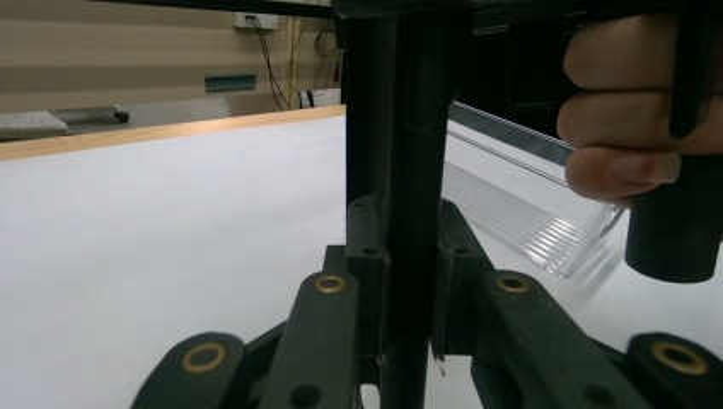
Query: Depth of the surface at (236,178) from the viewer? Report lengths in cm. Tell me briefly.
Result: The camera is 35.5 cm from the surface at (236,178).
Query: Estimate how far from the lens the surface at (205,215) is. Report lengths in cm. Tell me briefly.
Result: It's roughly 29.7 cm from the lens.
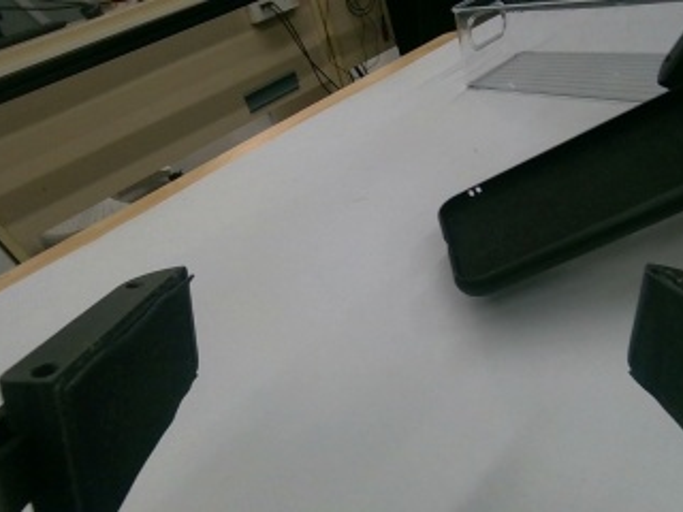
Query: Depth of the surface at (440,342) from the viewer? Report lengths in cm. Tell me briefly.
Result: The camera is 20.9 cm from the surface at (440,342).
Query: Estimate how far from the lens the surface at (506,165) is. Report lengths in cm. Tell me briefly.
Result: It's roughly 31.3 cm from the lens.
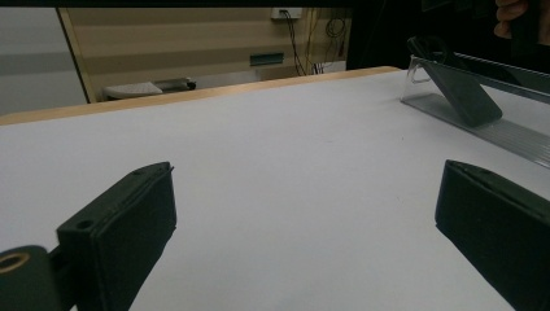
Query: Depth of the surface at (56,30) from the viewer? Report lengths in cm. Tell me briefly.
Result: The camera is 108.7 cm from the surface at (56,30).
Query: Estimate how far from the lens the surface at (328,53) is. Report lengths in cm. Tell me briefly.
Result: It's roughly 178.9 cm from the lens.
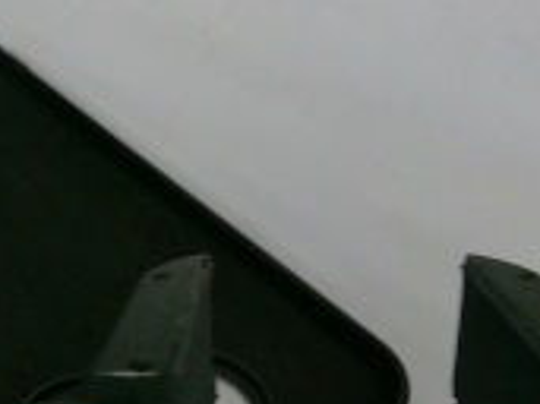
Query: Depth of the surface at (216,172) from the viewer? Report lengths in cm. Tell me briefly.
Result: The camera is 19.3 cm from the surface at (216,172).
Query: Estimate how far from the lens the surface at (528,326) is. Report lengths in cm. Tell me briefly.
Result: It's roughly 8.0 cm from the lens.
